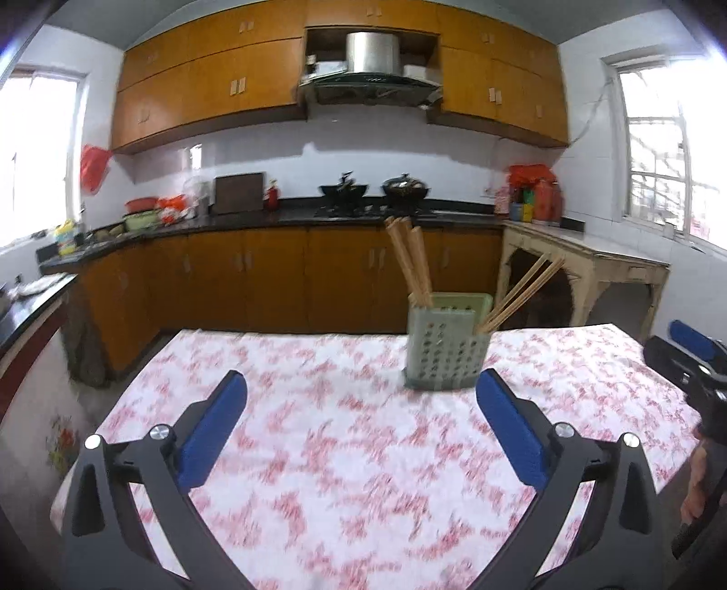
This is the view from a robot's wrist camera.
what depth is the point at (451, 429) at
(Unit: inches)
14 in

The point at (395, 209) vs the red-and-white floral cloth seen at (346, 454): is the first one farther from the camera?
Yes

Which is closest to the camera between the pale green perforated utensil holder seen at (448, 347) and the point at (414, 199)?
The pale green perforated utensil holder seen at (448, 347)

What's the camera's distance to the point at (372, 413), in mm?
378 mm

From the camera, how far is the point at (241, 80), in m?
1.26 m

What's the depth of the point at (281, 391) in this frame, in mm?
411 mm

